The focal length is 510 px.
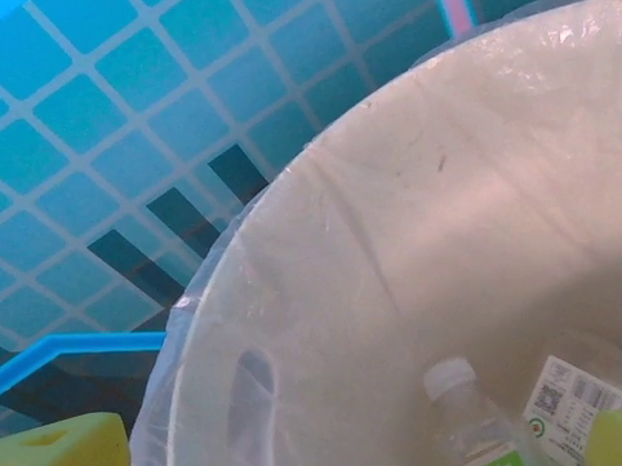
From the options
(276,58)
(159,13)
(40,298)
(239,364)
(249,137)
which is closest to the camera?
(239,364)

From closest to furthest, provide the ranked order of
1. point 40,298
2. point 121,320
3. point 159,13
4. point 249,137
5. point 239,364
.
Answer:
point 239,364 < point 159,13 < point 249,137 < point 40,298 < point 121,320

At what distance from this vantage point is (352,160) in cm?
23.4

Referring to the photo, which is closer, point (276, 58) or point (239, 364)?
point (239, 364)

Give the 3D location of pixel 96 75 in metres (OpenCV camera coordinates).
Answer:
(-0.101, -0.074, 0.247)

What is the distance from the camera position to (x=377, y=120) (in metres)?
0.233

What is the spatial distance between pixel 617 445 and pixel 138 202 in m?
0.262

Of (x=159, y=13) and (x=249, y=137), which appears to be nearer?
(x=159, y=13)

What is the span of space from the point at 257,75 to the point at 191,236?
105mm

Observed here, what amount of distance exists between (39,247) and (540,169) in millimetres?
272

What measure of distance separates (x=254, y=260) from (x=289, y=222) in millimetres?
27

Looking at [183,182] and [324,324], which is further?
[183,182]

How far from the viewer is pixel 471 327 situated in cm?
30.3

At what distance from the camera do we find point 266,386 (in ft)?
0.689

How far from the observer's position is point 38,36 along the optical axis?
0.232 meters

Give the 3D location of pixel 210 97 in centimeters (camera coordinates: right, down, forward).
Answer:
(-5.1, -7.0, 26.7)

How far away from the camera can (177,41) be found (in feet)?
0.811

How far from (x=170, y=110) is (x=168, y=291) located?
120 mm

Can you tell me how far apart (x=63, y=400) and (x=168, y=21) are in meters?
0.266

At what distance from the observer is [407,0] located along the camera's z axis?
0.261 metres

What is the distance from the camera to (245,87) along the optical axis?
0.878 feet

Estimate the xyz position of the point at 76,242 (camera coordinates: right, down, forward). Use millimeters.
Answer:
(-132, 5, 294)

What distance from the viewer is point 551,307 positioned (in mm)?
303
